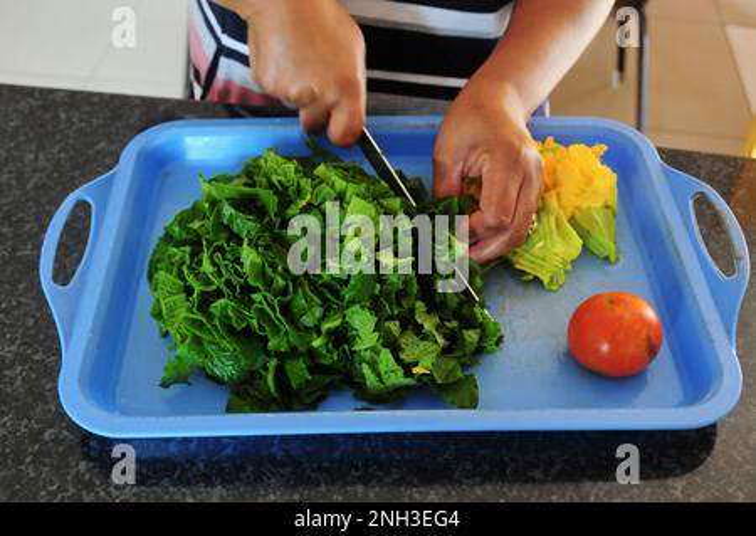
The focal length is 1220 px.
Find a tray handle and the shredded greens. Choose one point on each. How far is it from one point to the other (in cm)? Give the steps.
Tray handle: at (49, 252), depth ≈ 86.8 cm
Shredded greens: at (306, 313), depth ≈ 82.4 cm
Gap in the image plane ≈ 19.1 cm
Depth gap = 86.8 - 82.4 = 4.4 cm
Total distance = sqrt(gap in the image plane^2 + depth gap^2) = sqrt(19.1^2 + 4.4^2) = 19.6 cm
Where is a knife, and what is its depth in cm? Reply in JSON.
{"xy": [400, 190], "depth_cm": 91.6}
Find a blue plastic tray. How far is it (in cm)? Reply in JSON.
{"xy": [525, 310], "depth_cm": 88.6}
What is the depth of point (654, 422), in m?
0.80
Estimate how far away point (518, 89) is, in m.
0.93
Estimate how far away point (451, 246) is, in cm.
86.7
